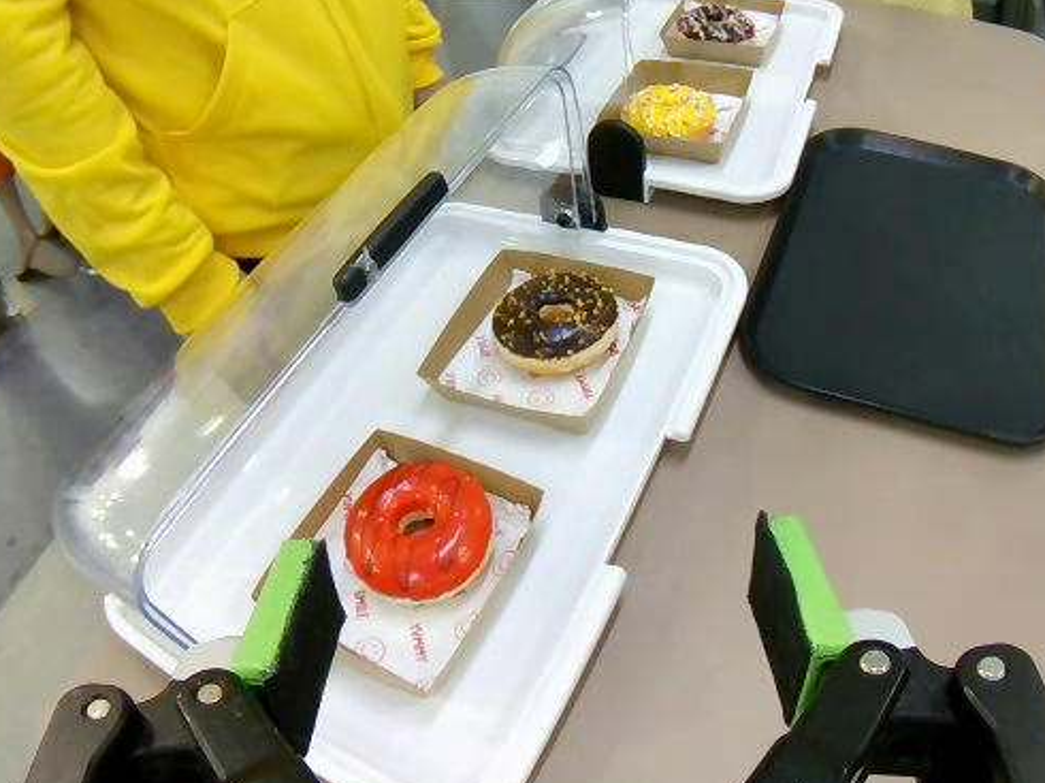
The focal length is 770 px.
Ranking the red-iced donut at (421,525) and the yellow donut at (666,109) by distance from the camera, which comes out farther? The yellow donut
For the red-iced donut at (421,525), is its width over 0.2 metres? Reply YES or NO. NO
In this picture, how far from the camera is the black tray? 0.551 metres
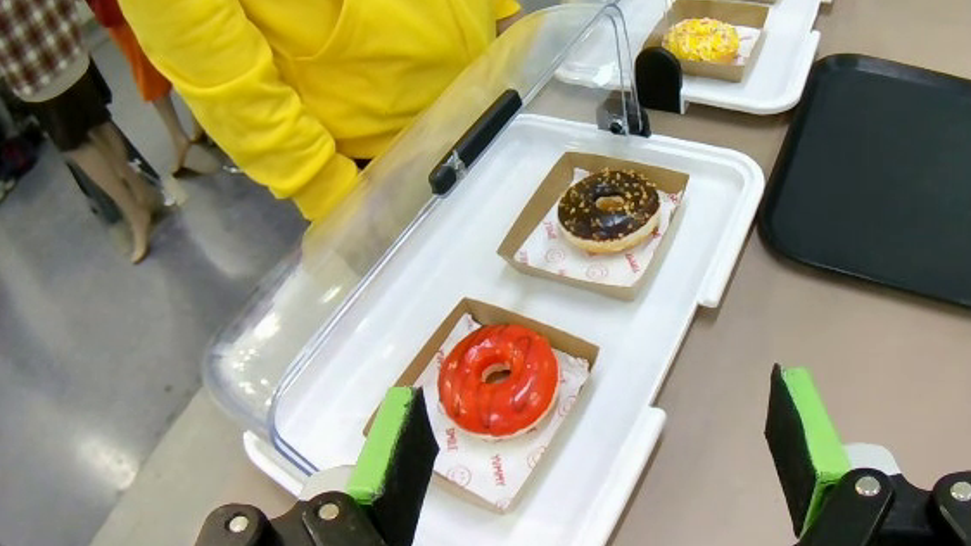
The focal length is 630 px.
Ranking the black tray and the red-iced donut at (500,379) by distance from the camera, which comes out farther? The black tray
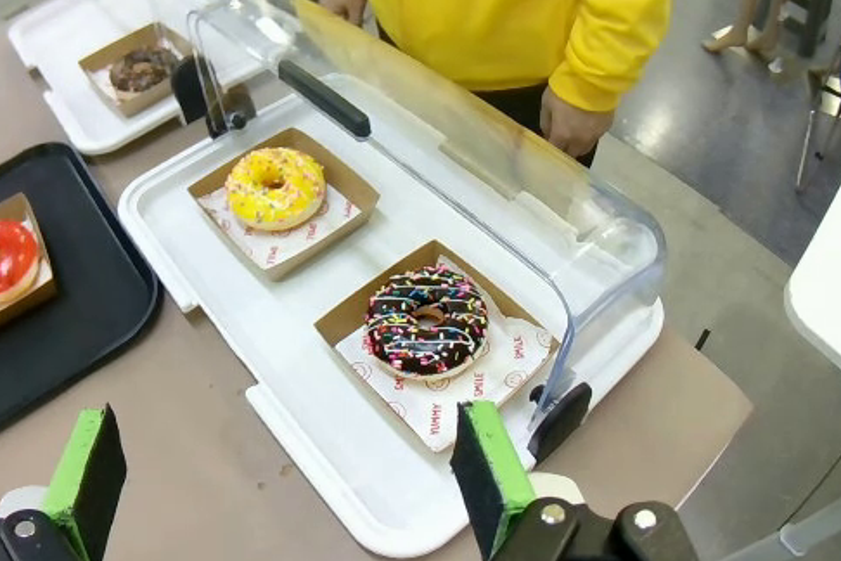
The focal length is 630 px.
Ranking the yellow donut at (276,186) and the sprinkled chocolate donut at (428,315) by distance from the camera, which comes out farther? The yellow donut
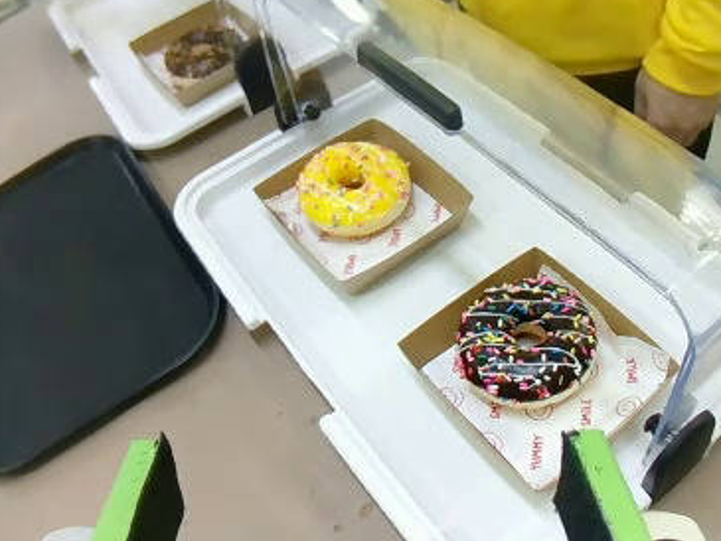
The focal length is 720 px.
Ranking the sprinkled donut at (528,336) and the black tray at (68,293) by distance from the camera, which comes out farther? The black tray
